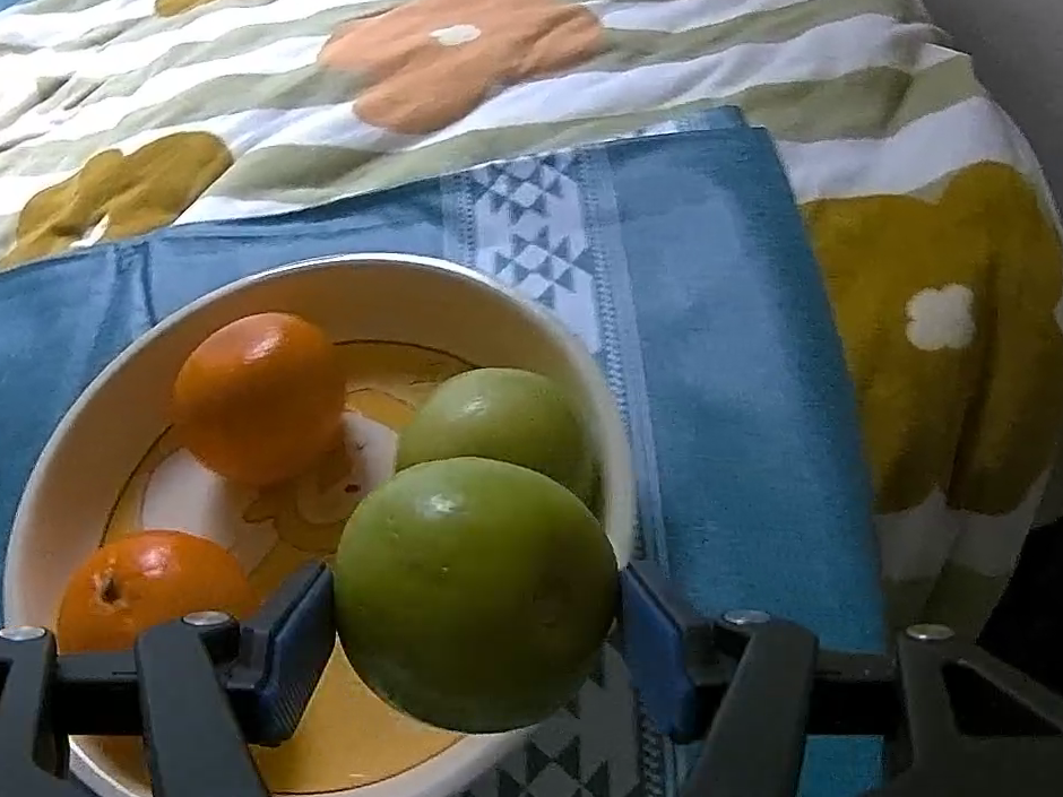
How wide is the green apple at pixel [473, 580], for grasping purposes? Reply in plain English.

For the green apple at pixel [473, 580], the width is 1.8 in.

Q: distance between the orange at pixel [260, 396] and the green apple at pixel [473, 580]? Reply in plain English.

The vector from the orange at pixel [260, 396] to the green apple at pixel [473, 580] has a length of 5.8 in.

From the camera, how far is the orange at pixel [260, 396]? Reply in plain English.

Relative to the camera, the orange at pixel [260, 396] sits at a depth of 9.9 in.

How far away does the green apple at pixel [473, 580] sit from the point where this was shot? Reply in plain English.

The estimated depth of the green apple at pixel [473, 580] from the camera is 4.8 in.

